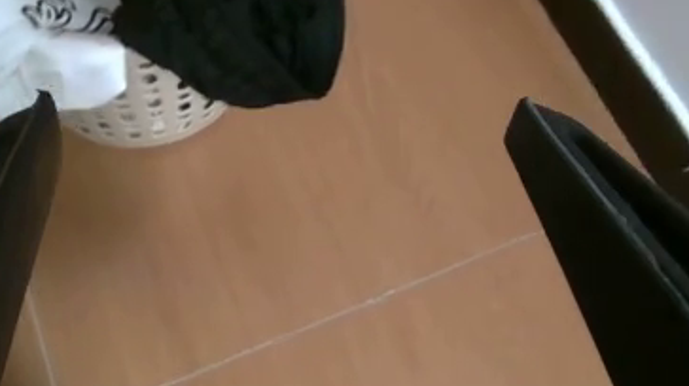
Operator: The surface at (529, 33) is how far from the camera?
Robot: The depth is 968 millimetres.
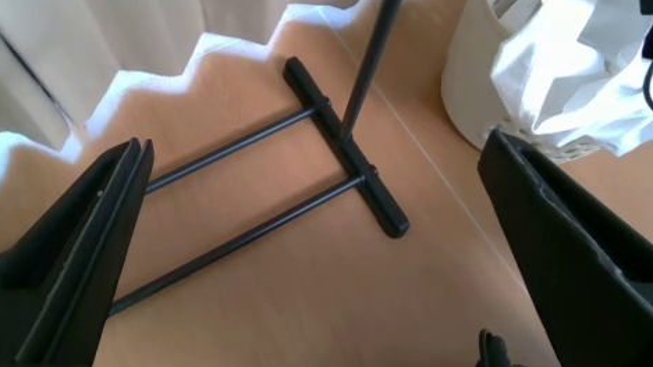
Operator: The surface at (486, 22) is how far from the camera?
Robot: The depth is 690 millimetres.
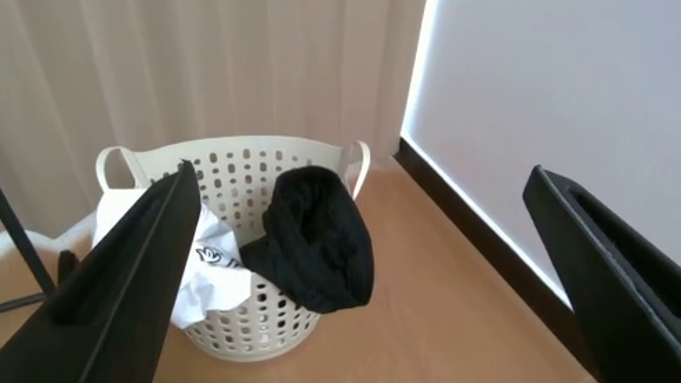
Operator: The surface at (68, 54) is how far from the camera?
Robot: The depth is 882 millimetres.
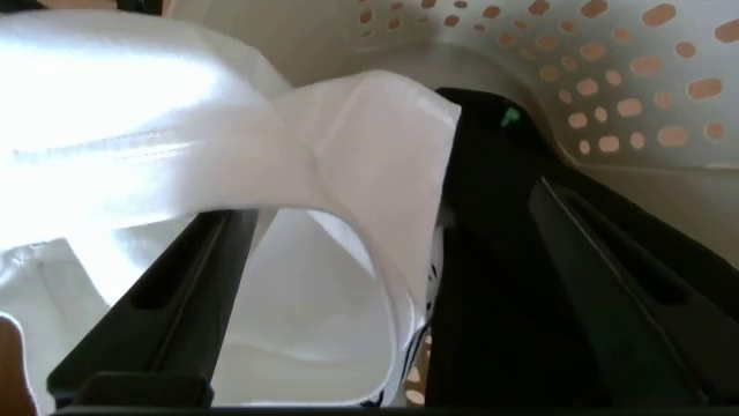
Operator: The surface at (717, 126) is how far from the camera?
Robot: The depth is 292 millimetres.
